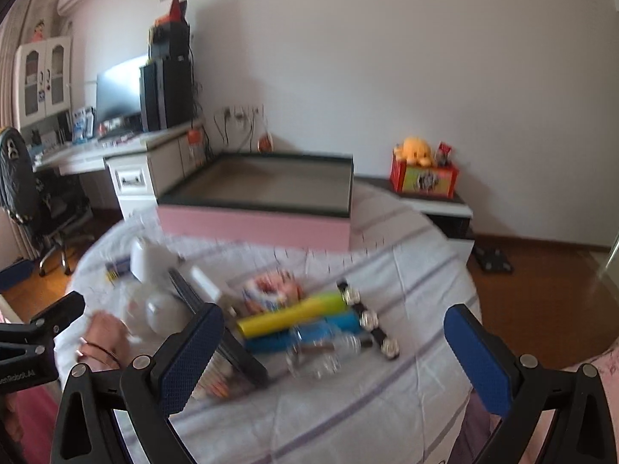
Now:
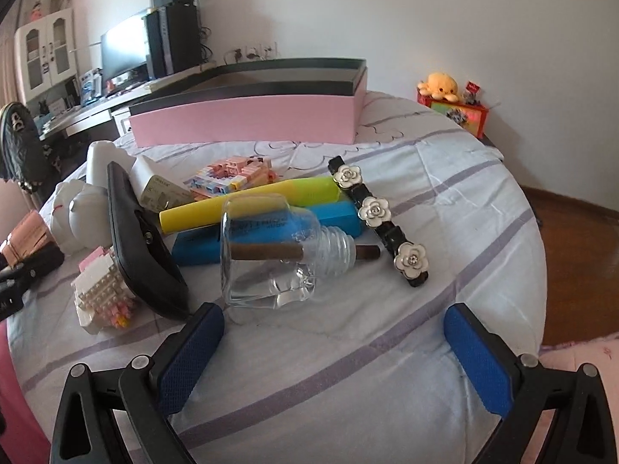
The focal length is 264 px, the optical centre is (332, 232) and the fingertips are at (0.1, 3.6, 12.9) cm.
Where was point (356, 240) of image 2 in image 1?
[359, 337]
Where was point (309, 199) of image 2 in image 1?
[328, 311]
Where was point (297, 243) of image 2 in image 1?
[329, 343]
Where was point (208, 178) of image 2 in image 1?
[256, 291]
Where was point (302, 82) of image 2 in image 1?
[312, 208]
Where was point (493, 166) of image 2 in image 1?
[450, 264]
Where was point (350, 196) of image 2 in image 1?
[353, 308]
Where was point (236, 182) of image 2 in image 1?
[280, 299]
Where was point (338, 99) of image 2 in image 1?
[338, 222]
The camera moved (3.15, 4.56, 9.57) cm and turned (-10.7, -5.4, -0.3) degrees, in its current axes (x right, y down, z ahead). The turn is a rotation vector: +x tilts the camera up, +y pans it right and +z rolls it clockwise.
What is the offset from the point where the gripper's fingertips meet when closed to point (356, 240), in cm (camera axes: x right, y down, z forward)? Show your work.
Match in image 1: (359, 337)
Lens distortion: too large to triangulate
Depth ≈ 13.7 cm
Right of the camera = (x - centre x) * depth / focal length = (356 - 332) * 13.7 / 264 = 1.2 cm
Down from the camera = (y - centre y) * depth / focal length = (240 - 232) * 13.7 / 264 = 0.4 cm
Offset = (right, down, depth) - fingertips = (1.2, 0.4, 13.7) - (0.1, 3.6, 12.9) = (1.1, -3.2, 0.8) cm
If I closed now, would that point be between the fingertips? no
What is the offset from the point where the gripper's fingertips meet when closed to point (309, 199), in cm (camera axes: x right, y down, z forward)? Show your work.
Match in image 1: (328, 311)
Lens distortion: small
With the camera's turn undone = (328, 311) rotated by (10.7, 5.4, 0.3) degrees = (352, 260)
Disparity in y = 260 - 199 = 61 px
Pixels from centre = 260 - 232 = 28 px
Depth = (focal length * move down - pixels from centre * move ahead) / disparity = (264 * 4.56 - 28 * 9.57) / 61 = (1203.84 - 267.96) / 61 = 935.88 / 61 = 15.3 cm
Right of the camera = (x - centre x) * depth / focal length = (309 - 332) * 15.3 / 264 = -1.3 cm
Down from the camera = (y - centre y) * depth / focal length = (199 - 232) * 15.3 / 264 = -1.9 cm
Offset = (right, down, depth) - fingertips = (-1.3, -1.9, 15.3) - (0.1, 3.6, 12.9) = (-1.4, -5.5, 2.4) cm
If I closed now, would that point be between the fingertips? no
